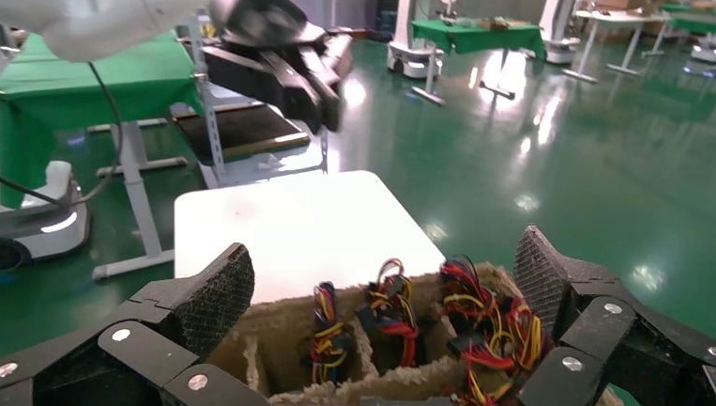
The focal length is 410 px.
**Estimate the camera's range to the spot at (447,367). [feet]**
1.3

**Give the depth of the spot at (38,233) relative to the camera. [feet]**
5.7

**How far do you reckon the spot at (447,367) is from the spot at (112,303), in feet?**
5.4

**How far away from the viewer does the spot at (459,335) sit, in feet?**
1.4

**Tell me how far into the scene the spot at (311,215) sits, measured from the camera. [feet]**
3.5

